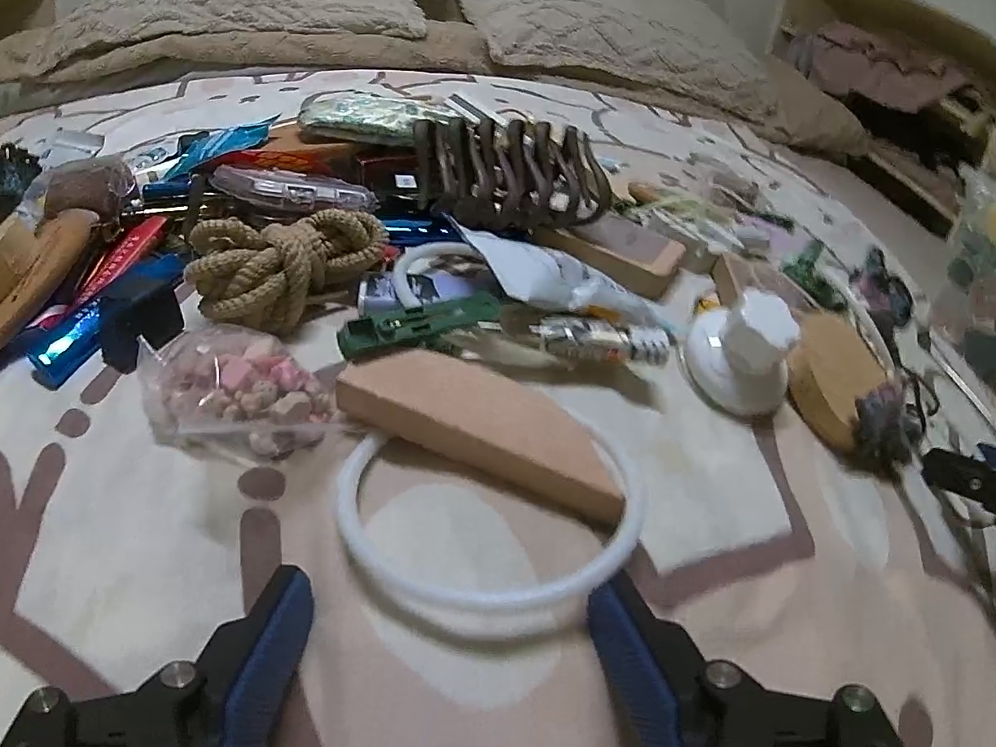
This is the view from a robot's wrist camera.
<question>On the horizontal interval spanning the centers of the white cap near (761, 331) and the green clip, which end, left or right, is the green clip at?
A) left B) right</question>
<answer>A</answer>
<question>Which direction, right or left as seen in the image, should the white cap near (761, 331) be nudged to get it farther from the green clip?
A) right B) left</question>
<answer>A</answer>
